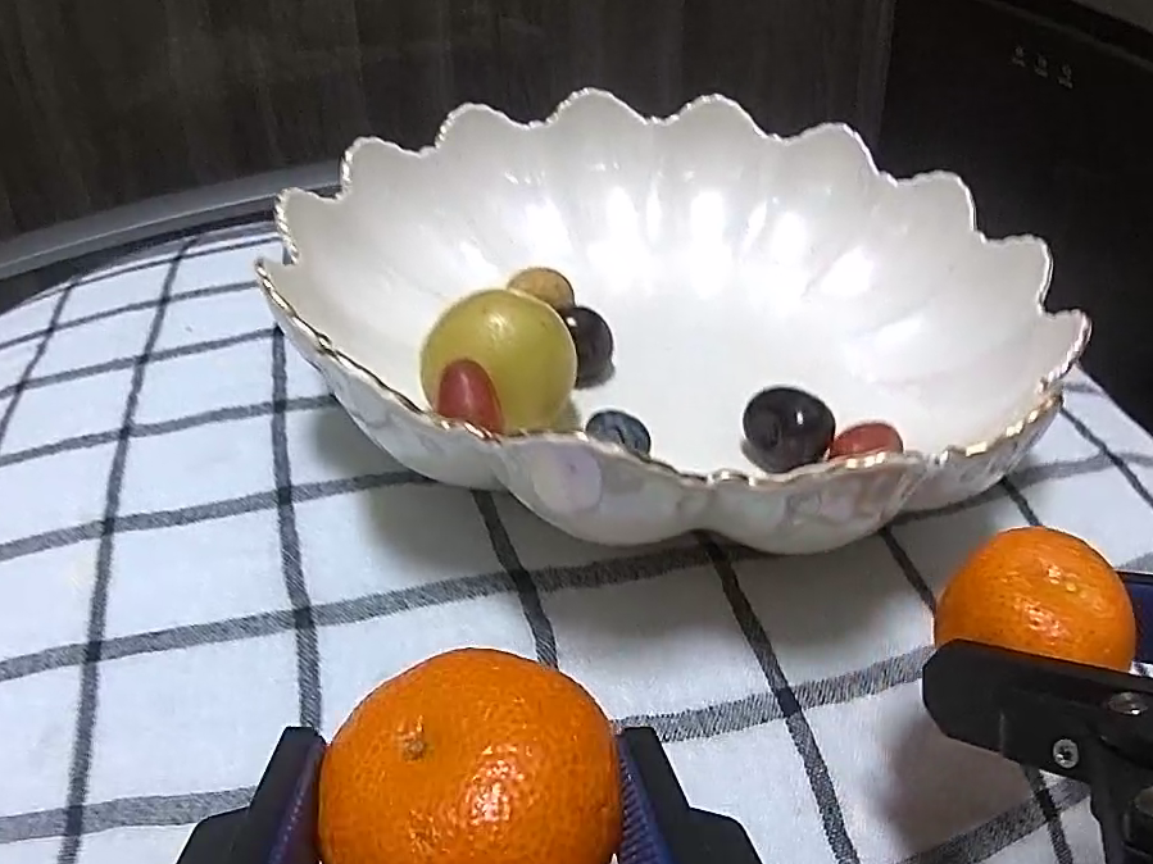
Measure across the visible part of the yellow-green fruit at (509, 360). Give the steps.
Real size ≈ 4.5 cm
Endpoints: (431, 332), (573, 383)
Size in pixels = sqrt((573 - 431)^2 + (383 - 332)^2) = 151 px
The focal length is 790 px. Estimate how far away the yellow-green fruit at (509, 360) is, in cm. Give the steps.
Depth = focal length * real size / size in pixels = 790 * 4.5 / 151 = 23.5 cm
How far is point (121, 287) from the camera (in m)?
0.368
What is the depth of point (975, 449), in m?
0.157
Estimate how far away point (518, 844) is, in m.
0.095
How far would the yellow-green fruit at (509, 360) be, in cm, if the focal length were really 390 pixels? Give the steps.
Depth = focal length * real size / size in pixels = 390 * 4.5 / 151 = 11.6 cm
